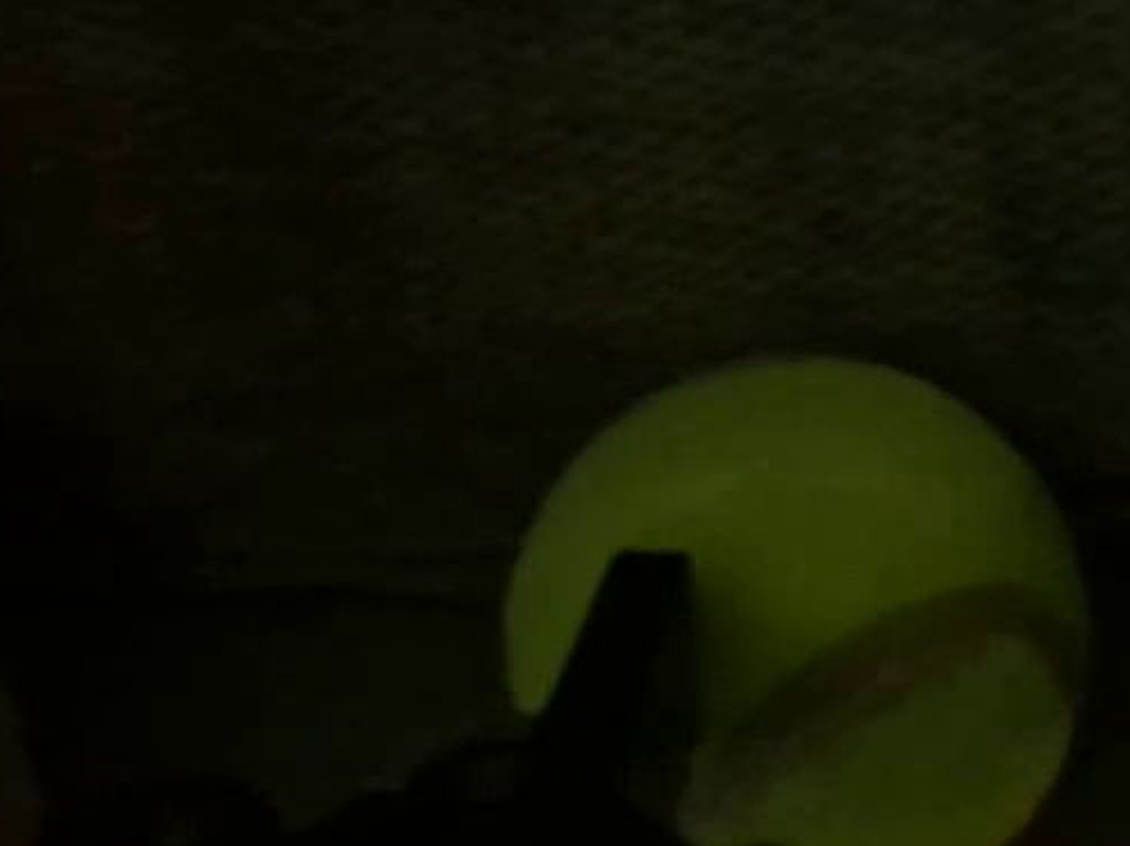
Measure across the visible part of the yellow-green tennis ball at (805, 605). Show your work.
Physical size ≈ 5.7 cm
Opposite edges: (594, 442), (1045, 791)
Size in pixels = √((1045 − 594)² + (791 − 442)²) = 570 px
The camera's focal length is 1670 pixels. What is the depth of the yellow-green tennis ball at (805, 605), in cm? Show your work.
Depth = focal length × physical size / size in pixels = 1670 × 5.7 / 570 = 16.7 cm
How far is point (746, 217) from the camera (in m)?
0.174
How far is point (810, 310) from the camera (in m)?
0.178
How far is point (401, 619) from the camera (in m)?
0.227
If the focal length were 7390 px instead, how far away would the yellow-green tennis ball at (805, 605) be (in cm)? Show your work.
Depth = focal length × physical size / size in pixels = 7390 × 5.7 / 570 = 73.9 cm
